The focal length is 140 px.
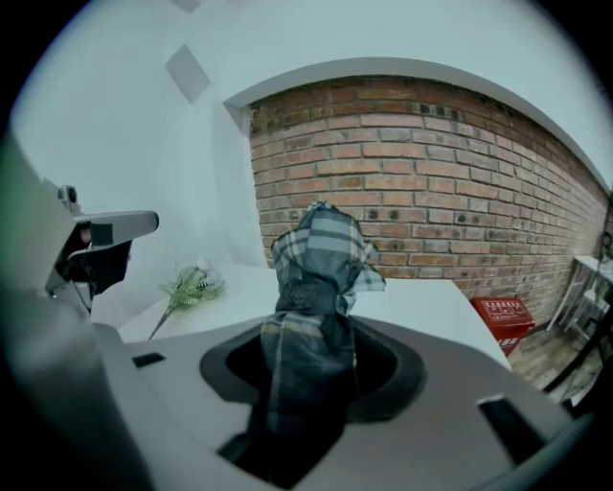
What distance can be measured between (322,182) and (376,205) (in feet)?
0.735

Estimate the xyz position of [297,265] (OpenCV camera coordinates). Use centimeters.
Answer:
(-0.9, 1.4, 9.5)

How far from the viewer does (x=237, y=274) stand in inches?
17.37

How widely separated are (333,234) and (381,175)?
0.497 metres

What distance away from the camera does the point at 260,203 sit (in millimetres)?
633

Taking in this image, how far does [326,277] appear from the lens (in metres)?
0.087

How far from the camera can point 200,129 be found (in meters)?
0.351

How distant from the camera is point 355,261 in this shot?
94mm

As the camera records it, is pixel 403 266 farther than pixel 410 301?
Yes

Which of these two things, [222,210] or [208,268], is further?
[222,210]

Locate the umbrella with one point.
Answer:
(316,288)

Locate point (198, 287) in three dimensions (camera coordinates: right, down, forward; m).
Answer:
(-0.272, 0.106, 0.292)

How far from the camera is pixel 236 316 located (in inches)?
10.67

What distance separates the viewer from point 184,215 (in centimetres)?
36.3

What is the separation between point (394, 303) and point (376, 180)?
1.350 ft

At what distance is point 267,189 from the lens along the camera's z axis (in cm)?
60.1

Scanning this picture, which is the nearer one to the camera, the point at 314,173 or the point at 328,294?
the point at 328,294

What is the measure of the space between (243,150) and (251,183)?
0.516ft
